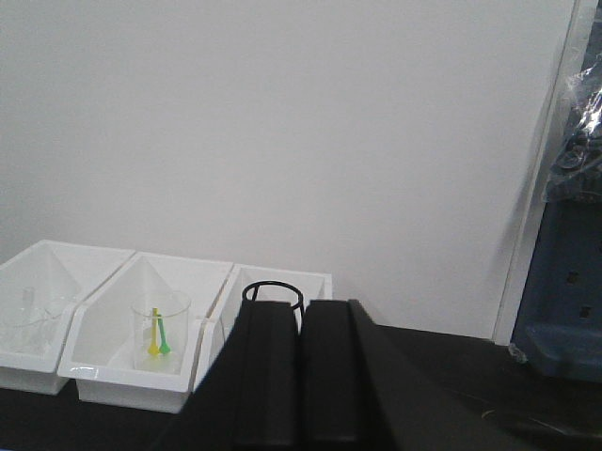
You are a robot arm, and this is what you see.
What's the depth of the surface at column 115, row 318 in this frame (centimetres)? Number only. 64.4
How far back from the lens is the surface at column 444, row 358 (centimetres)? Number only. 73.3
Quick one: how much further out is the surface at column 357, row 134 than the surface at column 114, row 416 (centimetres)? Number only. 16.2
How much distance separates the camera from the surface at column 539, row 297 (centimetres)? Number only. 74.2
